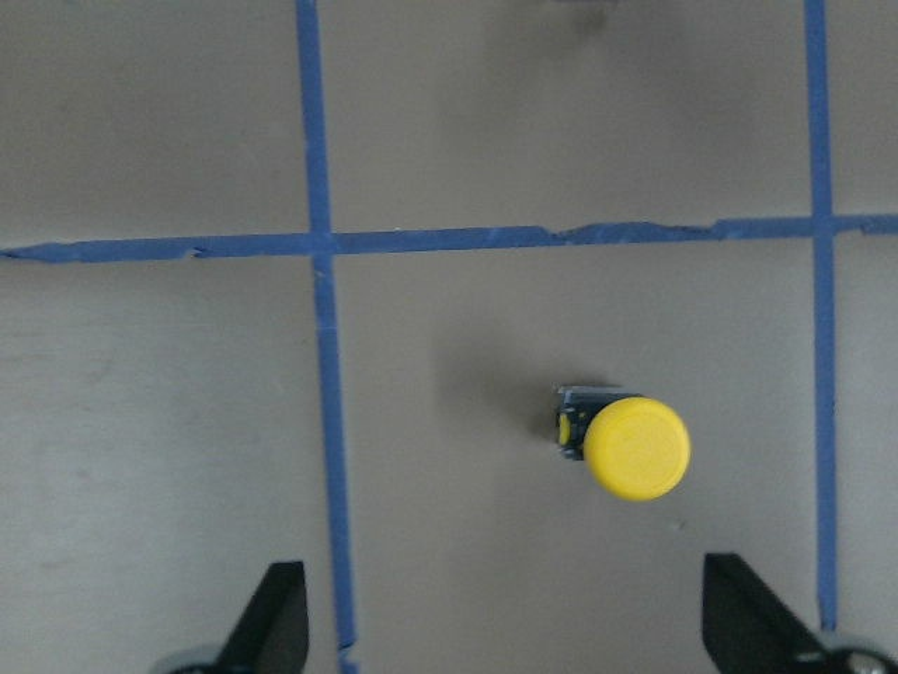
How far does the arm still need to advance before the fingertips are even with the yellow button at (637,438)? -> about 82 mm
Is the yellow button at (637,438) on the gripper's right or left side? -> right
